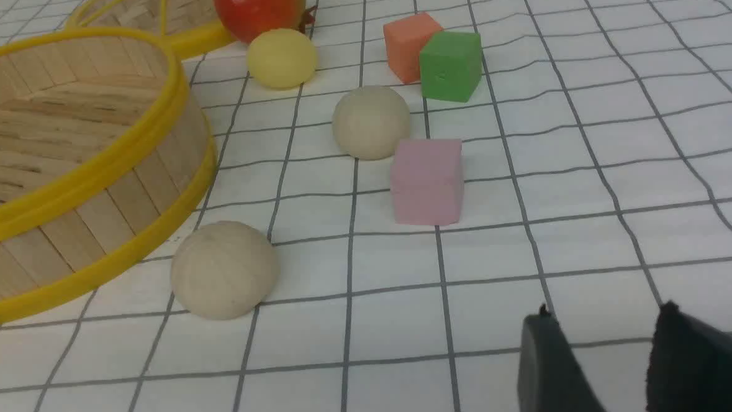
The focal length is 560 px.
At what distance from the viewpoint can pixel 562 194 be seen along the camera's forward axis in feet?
1.088

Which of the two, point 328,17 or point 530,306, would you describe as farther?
point 328,17

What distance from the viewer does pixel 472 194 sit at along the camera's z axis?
0.345 meters

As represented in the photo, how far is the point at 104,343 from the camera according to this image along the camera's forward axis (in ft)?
1.023

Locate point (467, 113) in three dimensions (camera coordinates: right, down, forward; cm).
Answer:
(7.3, -6.7, 40.8)

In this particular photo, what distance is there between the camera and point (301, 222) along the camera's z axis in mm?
354

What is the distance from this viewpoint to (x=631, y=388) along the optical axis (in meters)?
0.241

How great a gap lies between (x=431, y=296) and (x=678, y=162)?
6.78 inches

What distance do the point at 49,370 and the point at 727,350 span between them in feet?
1.047

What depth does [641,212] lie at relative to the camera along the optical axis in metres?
0.310

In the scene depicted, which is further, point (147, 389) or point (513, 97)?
point (513, 97)

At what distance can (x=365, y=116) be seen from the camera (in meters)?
0.363

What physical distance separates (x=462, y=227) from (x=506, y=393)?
0.106m

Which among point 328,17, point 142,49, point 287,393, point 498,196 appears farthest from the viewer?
point 328,17

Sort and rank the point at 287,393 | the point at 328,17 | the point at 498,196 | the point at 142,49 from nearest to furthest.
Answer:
the point at 287,393 → the point at 498,196 → the point at 142,49 → the point at 328,17

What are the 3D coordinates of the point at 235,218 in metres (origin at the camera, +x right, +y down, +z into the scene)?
(-0.084, 0.008, 0.367)

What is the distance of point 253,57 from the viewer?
46.1cm

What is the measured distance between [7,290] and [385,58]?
1.060ft

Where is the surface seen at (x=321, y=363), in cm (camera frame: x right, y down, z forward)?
(-2.2, 7.8, 27.8)

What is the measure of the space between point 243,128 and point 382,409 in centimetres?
26.2

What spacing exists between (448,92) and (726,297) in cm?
23.0

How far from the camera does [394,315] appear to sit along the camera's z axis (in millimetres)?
291

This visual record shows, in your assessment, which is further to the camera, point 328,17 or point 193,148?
point 328,17
